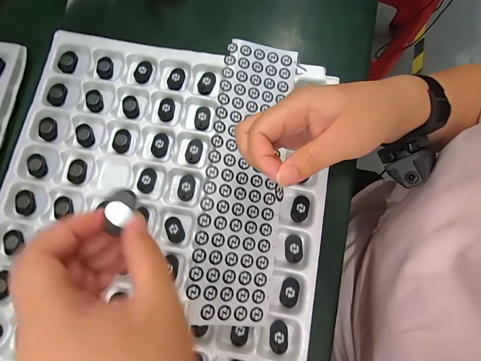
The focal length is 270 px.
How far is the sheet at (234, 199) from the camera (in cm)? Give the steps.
Edge pixels: (264, 45), (223, 324)
Real span ≈ 30.1 cm
Span in pixels = √((264 - 223)² + (324 - 45)²) = 282 px
Distance = focal length · real span / span in pixels = 270 · 30.1 / 282 = 28.8 cm
